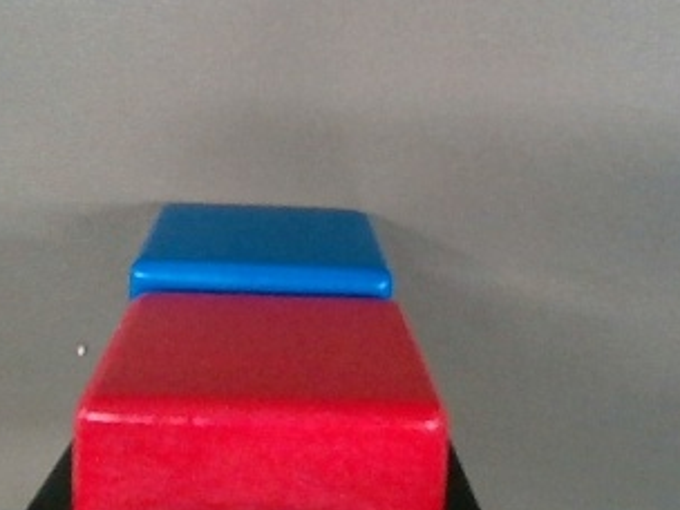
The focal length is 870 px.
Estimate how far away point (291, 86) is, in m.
0.202
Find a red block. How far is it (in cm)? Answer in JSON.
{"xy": [262, 486], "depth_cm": 11.9}
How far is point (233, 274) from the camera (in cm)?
16.3
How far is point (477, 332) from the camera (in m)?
0.216
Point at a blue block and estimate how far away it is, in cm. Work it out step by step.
Position in the image: (262, 253)
Endpoints: (139, 251), (381, 251)
Size in pixels = 381 − 139 = 242 px
Real size ≈ 4.8 cm
Depth = focal length × real size / size in pixels = 870 × 4.8 / 242 = 17.3 cm
